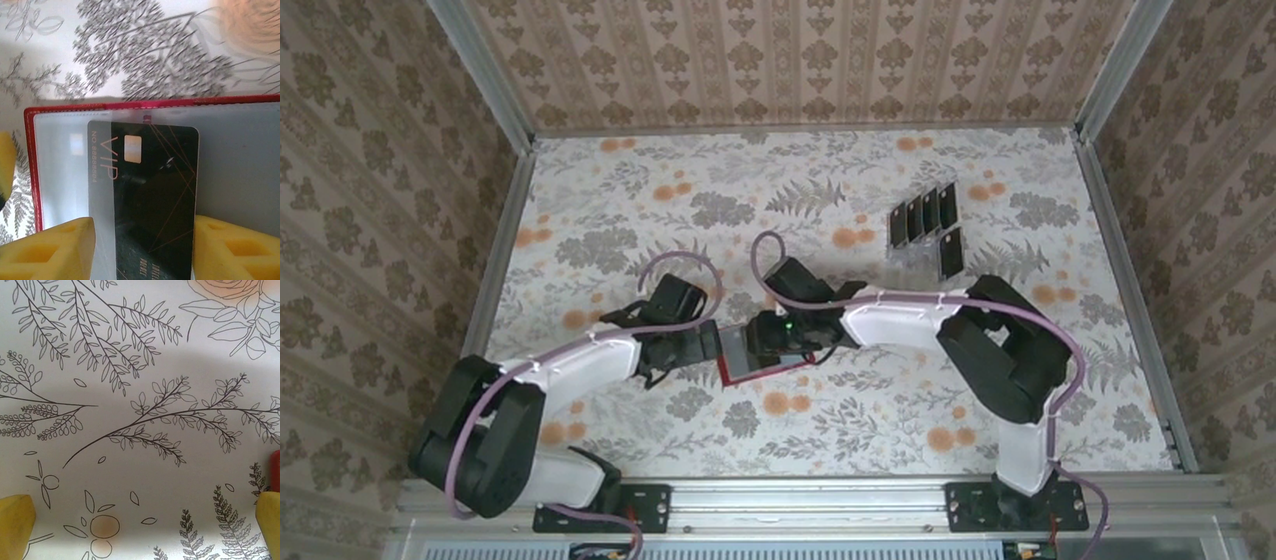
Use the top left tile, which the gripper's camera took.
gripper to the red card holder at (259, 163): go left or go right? Right.
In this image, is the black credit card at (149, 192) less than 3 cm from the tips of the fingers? Yes.
